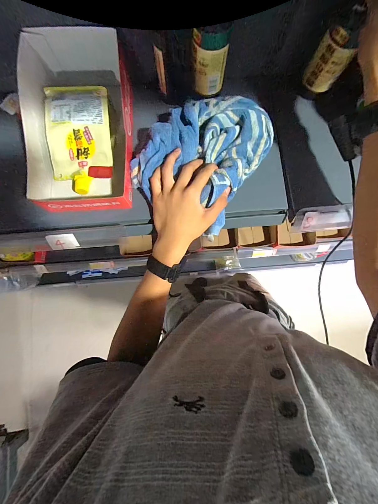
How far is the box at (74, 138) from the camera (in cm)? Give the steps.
Edge pixels: (72, 27), (79, 211)
Real size ≈ 33.1 cm
Size in pixels = √((79 − 72)² + (211 − 27)²) = 184 px
Focal length ≈ 220 px
Depth = focal length × real size ÷ size in pixels = 220 × 33.1 ÷ 184 = 39.6 cm
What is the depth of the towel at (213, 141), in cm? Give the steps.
Edge pixels: (134, 156), (267, 155)
Real size ≈ 23.6 cm
Size in pixels = √((267 − 134)² + (156 − 155)²) = 133 px
Depth = focal length × real size ÷ size in pixels = 220 × 23.6 ÷ 133 = 39.0 cm
